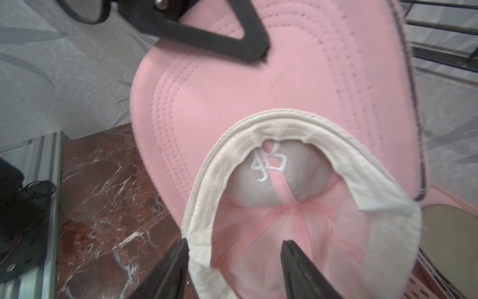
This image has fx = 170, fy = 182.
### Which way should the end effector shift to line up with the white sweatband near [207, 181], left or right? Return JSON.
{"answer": "left"}

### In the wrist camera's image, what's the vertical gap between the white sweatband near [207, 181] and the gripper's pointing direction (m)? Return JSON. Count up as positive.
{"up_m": 0.014}

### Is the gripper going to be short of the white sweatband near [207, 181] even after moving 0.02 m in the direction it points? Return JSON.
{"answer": true}

